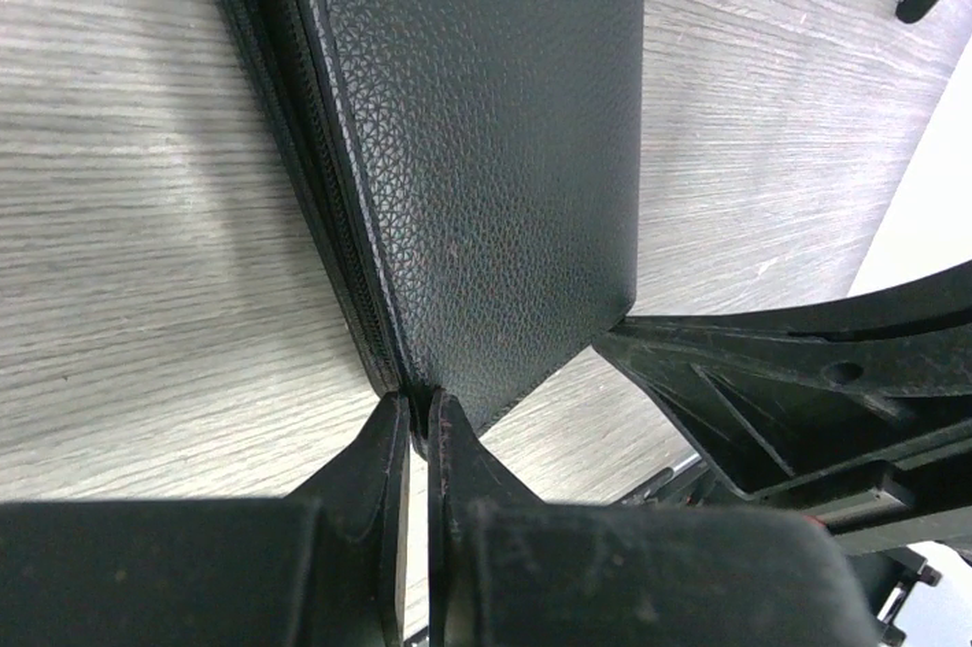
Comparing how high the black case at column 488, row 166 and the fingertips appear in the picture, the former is higher.
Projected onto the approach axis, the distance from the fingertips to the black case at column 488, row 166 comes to 4.7 cm.
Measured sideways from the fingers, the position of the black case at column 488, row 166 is 2.0 cm right.
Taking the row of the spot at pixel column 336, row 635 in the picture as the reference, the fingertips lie above it.
